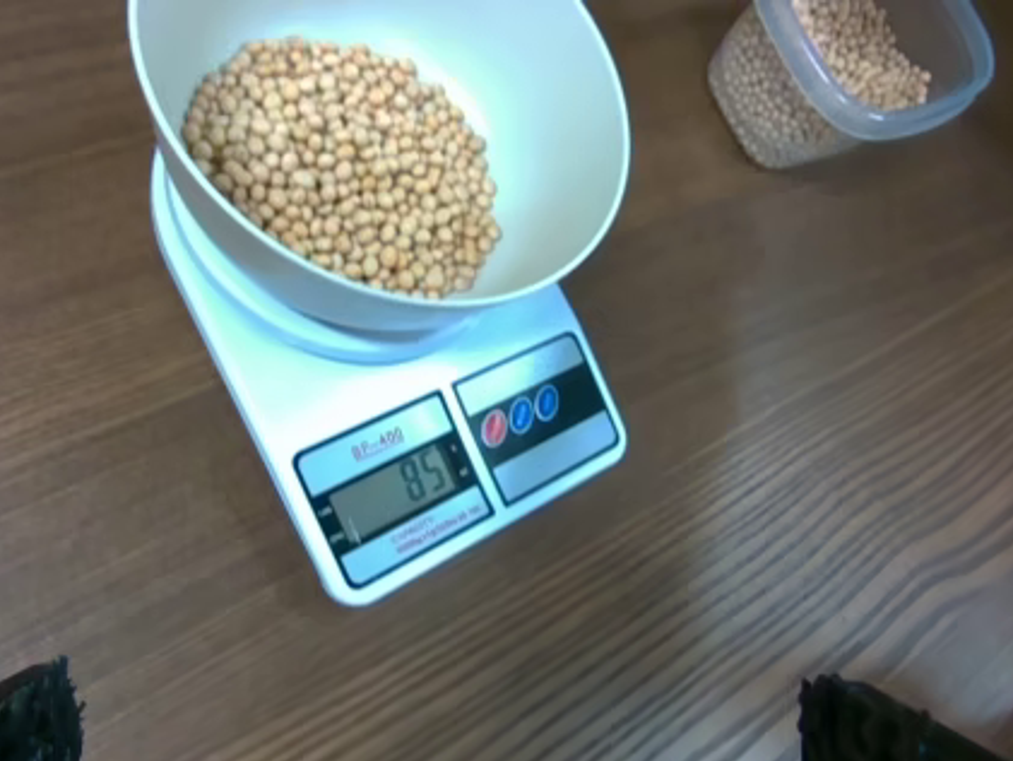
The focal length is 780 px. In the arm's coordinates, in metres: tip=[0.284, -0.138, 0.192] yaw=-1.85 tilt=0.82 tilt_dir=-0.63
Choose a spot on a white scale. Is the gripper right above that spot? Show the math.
White scale: at (427, 432)
Where the gripper would land: (257, 686)
Error right in the picture ≈ 0.056 m
Error up in the picture ≈ 0.096 m
Picture right, in the arm's axes = (cos(yaw), sin(yaw)) = (cos(-1.85), sin(-1.85)) = (-0.276, -0.961)
Picture up, in the arm's axes = (-sin(yaw), cos(yaw)) = (0.961, -0.276)
Move = error right × picture right + error up × picture up = 0.056 × (-0.276, -0.961) + 0.096 × (0.961, -0.276) = (0.077, -0.080) m
Target = tip + move = (0.284, -0.138) + (0.077, -0.080) = (0.361, -0.218) m
Length of the move = √(0.077² + (-0.080)²) = 0.111 m
Lined up (within 0.02 m)? 0.111 ≥ 0.02, so no
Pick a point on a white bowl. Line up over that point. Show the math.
White bowl: at (518, 59)
Where the gripper would land: (257, 686)
Error right in the picture ≈ 0.074 m
Error up in the picture ≈ 0.236 m
Picture right, in the arm's axes = (cos(yaw), sin(yaw)) = (cos(-1.85), sin(-1.85)) = (-0.276, -0.961)
Picture up, in the arm's axes = (-sin(yaw), cos(yaw)) = (0.961, -0.276)
Move = error right × picture right + error up × picture up = 0.074 × (-0.276, -0.961) + 0.236 × (0.961, -0.276) = (0.206, -0.136) m
Target = tip + move = (0.284, -0.138) + (0.206, -0.136) = (0.490, -0.274) m
Length of the move = √(0.206² + (-0.136)²) = 0.247 m
Lined up before the move (within 0.02 m)? 0.247 ≥ 0.02, so no
